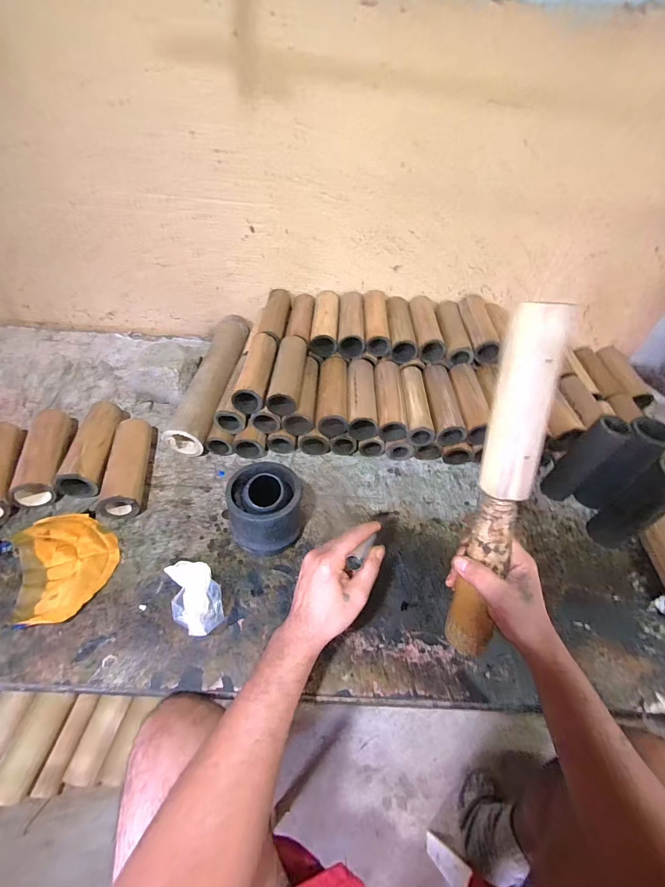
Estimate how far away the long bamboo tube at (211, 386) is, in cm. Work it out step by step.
Endpoints: (233, 315), (181, 453)
Real size ≈ 31.5 cm
Apparent size = √((233 − 181)² + (453 − 315)²) = 147 px
Focal length ≈ 360 px
Distance from the camera = focal length × real size / apparent size = 360 × 31.5 / 147 = 77.1 cm
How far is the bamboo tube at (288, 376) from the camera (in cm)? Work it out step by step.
Endpoints: (298, 336), (278, 415)
Real size ≈ 15.2 cm
Apparent size = √((298 − 278)² + (415 − 336)²) = 81 px
Distance from the camera = focal length × real size / apparent size = 360 × 15.2 / 81 = 67.6 cm
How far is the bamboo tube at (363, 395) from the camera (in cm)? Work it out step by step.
Endpoints: (358, 358), (364, 440)
Real size ≈ 16.1 cm
Apparent size = √((364 − 358)² + (440 − 358)²) = 82 px
Distance from the camera = focal length × real size / apparent size = 360 × 16.1 / 82 = 70.7 cm
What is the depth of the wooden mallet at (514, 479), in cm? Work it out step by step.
Endpoints: (544, 303), (458, 653)
Real size ≈ 36.1 cm
Apparent size = √((544 − 458)² + (653 − 303)²) = 360 px
Distance from the camera = focal length × real size / apparent size = 360 × 36.1 / 360 = 36.1 cm
